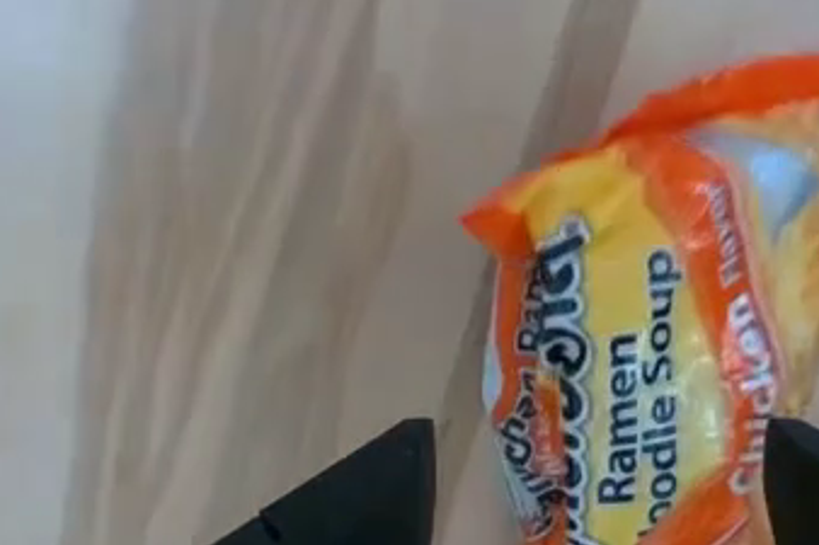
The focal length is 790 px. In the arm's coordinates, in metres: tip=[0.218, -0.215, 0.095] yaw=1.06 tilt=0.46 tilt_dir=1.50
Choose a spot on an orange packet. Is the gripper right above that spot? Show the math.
Orange packet: pixel (667, 446)
Where the gripper would land: (412, 341)
Offset right in the picture ≈ 0.044 m
Offset up in the picture ≈ -0.019 m
Picture right, in the arm's axes = (cos(yaw), sin(yaw)) = (cos(1.06), sin(1.06)) = (0.489, 0.872)
Picture up, in the arm's axes = (-sin(yaw), cos(yaw)) = (-0.872, 0.489)
Move = offset right × picture right + offset up × picture up = 0.044 × (0.489, 0.872) + (-0.019) × (-0.872, 0.489) = (0.038, 0.029) m
New position = tip + move = (0.218, -0.215) + (0.038, 0.029) = (0.256, -0.186) m
Distance to move = √(0.038² + 0.029²) = 0.048 m
Lined up (within 0.02 m)? 0.048 ≥ 0.02, so no
